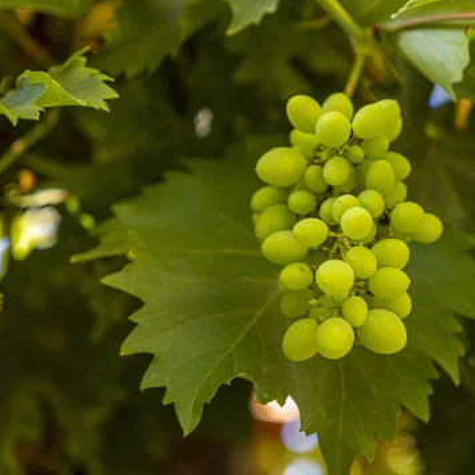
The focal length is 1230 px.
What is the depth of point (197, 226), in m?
0.607
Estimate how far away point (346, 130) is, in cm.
53.4
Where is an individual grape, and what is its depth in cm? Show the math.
Location: (383, 332)
Edge pixels: (366, 321), (403, 346)
Apparent span = sqrt((403 - 366)**2 + (346 - 321)**2) = 45 px
Actual span ~ 1.8 cm
Depth = focal length * actual span / apparent span = 1230 * 1.8 / 45 = 49.2 cm
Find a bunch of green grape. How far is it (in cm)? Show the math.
Location: (340, 227)
Edge pixels: (334, 95), (345, 353)
Apparent span = sqrt((345 - 334)**2 + (353 - 95)**2) = 258 px
Actual span ~ 11.2 cm
Depth = focal length * actual span / apparent span = 1230 * 11.2 / 258 = 53.4 cm
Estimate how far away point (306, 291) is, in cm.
53.4
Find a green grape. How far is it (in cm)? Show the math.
Location: (281, 167)
Edge pixels: (255, 171), (306, 164)
Apparent span = sqrt((306 - 255)**2 + (171 - 164)**2) = 51 px
Actual span ~ 2.3 cm
Depth = focal length * actual span / apparent span = 1230 * 2.3 / 51 = 55.5 cm
